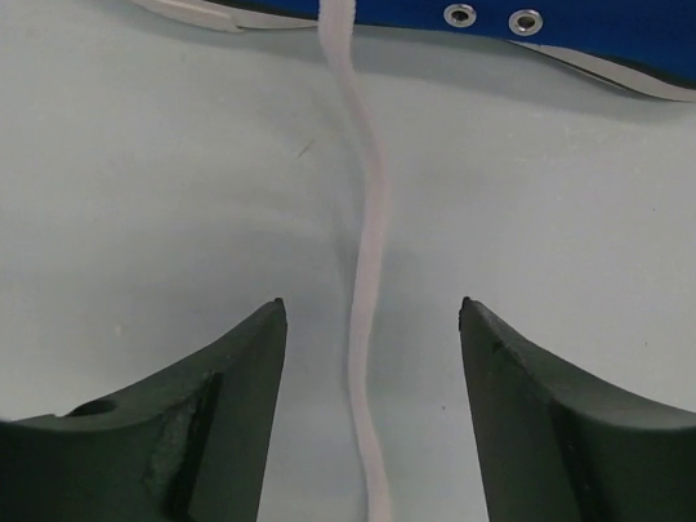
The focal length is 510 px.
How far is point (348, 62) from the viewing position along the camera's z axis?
6.85 inches

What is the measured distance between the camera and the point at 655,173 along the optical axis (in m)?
0.167

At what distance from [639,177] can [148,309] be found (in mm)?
196

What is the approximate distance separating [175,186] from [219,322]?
0.188 feet

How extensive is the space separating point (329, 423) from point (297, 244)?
0.078 m

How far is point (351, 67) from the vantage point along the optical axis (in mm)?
175

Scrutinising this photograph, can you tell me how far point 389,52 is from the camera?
17.2 cm

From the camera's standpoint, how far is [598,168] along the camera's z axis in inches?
6.69

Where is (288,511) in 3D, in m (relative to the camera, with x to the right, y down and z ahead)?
(-0.027, 0.113, 0.229)

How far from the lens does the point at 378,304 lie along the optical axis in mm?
196

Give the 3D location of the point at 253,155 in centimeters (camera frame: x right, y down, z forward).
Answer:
(-3.5, -3.9, 18.9)

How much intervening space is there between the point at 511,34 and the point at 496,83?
3.6 cm

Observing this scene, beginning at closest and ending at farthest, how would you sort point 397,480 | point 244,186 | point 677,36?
point 677,36 < point 244,186 < point 397,480

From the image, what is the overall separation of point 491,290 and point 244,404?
0.370 feet

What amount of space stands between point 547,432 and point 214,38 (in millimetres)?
169

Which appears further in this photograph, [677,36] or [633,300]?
[633,300]

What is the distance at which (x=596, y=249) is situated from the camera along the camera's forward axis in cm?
17.7

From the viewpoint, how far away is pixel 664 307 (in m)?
0.178

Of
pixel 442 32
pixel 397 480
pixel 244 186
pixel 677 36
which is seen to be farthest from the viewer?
pixel 397 480

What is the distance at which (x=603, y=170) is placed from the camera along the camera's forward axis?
17.0 centimetres

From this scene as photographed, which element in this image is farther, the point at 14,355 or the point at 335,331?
the point at 14,355

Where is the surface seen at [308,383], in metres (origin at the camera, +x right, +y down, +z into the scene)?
(-0.016, 0.051, 0.211)

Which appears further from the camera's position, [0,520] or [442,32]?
[442,32]
